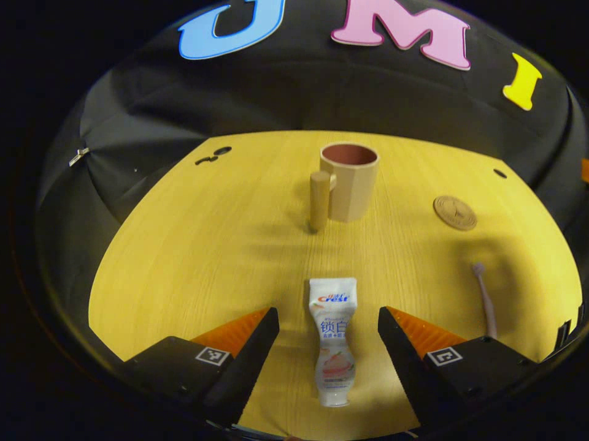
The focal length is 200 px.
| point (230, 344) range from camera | 8.8 cm |
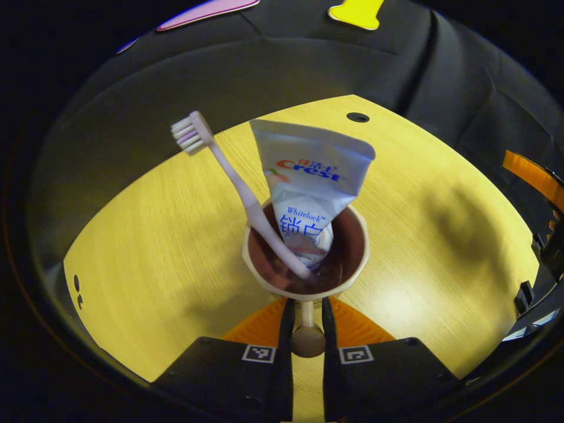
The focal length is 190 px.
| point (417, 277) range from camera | 16.5 cm |
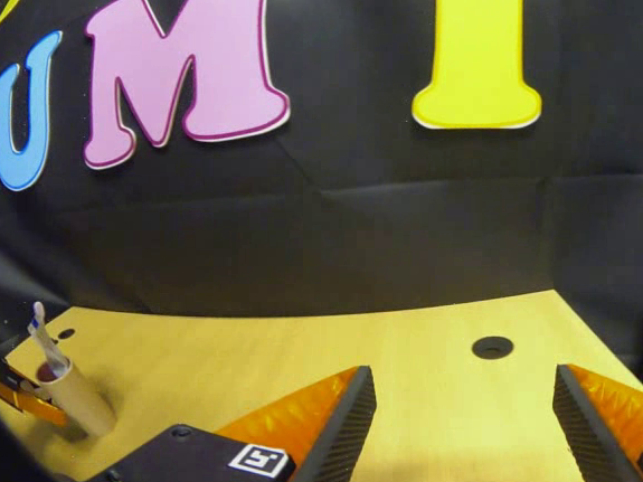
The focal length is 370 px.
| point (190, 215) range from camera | 53.0 cm |
